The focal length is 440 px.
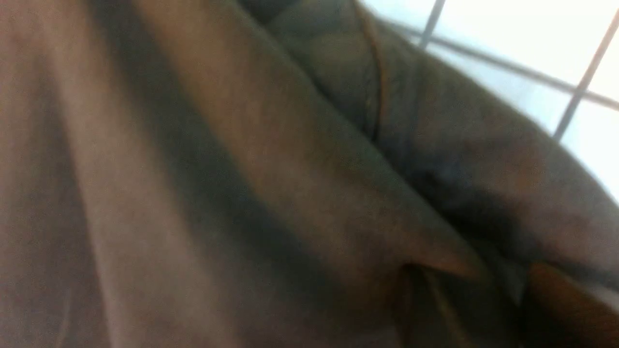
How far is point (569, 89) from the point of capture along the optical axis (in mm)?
124

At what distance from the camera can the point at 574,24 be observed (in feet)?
0.396

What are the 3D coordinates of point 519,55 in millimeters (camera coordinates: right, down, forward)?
(57, -36, 125)

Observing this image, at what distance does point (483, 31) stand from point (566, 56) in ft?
0.078

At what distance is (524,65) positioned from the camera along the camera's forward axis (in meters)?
0.125

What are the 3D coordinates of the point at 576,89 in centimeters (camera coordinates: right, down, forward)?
(7.3, -2.6, 12.4)

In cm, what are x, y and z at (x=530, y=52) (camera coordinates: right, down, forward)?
(6.0, -3.7, 12.4)

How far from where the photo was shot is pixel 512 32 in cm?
12.4

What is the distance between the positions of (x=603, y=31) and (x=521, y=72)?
2.3cm

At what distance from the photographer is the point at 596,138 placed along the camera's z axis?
12.6 centimetres

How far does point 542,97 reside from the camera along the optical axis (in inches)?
4.96

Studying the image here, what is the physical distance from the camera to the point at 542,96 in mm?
126

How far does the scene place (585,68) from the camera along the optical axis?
12.3 centimetres

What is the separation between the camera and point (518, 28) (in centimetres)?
12.3
